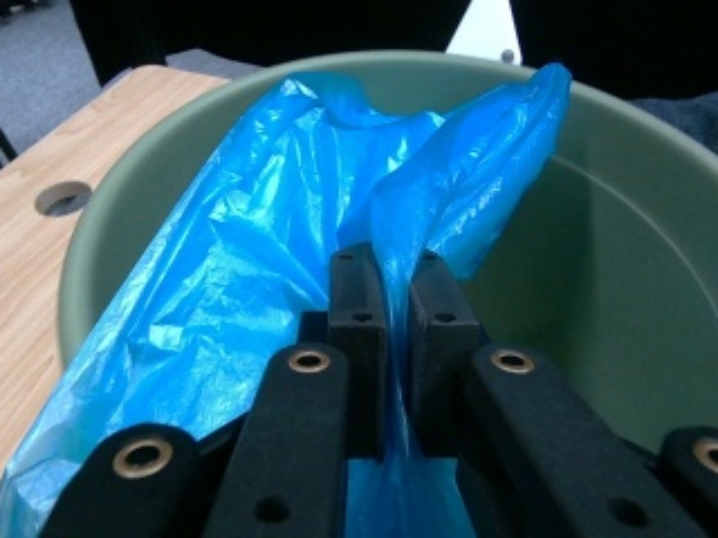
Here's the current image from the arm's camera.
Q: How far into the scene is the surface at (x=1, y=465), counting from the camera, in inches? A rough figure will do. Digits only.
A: 11
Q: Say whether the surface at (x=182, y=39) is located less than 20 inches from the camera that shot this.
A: no
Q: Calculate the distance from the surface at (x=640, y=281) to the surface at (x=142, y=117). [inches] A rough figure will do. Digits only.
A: 20
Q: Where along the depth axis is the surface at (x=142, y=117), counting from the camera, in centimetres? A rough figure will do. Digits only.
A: 52
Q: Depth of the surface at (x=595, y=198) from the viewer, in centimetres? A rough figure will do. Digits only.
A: 21
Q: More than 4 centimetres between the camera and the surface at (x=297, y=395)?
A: yes
